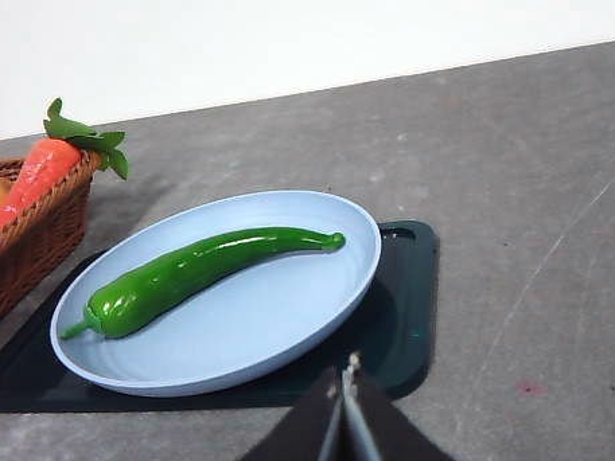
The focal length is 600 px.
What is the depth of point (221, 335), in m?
0.352
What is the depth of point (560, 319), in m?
0.313
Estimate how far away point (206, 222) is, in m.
0.433
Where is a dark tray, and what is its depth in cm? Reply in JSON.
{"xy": [390, 328], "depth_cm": 33.1}
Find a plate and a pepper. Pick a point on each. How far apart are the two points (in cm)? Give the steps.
Plate: at (261, 316), depth ≈ 35.9 cm
Pepper: at (154, 288), depth ≈ 36.6 cm
Offset across the image ≈ 6.8 cm
Depth offset = 36.6 - 35.9 = 0.7 cm
Straight-line distance = √(offset across the image² + depth offset²) = √(6.8² + 0.7²) = 6.8 cm
